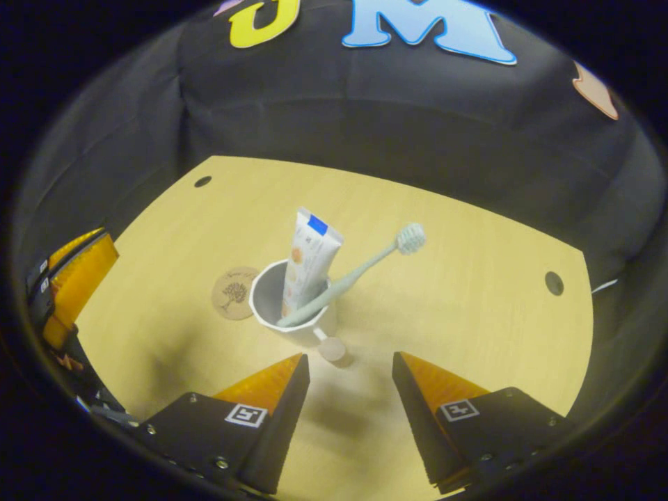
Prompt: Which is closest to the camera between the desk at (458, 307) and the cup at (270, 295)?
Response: the cup

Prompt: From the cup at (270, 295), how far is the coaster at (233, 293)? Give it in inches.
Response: 4.9 inches

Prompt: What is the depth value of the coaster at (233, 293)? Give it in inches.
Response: 12.4 inches

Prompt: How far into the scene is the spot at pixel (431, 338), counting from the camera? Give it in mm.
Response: 250 millimeters

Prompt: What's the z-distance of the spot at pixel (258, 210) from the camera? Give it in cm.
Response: 43.8 centimeters

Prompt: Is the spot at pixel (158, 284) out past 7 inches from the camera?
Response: yes

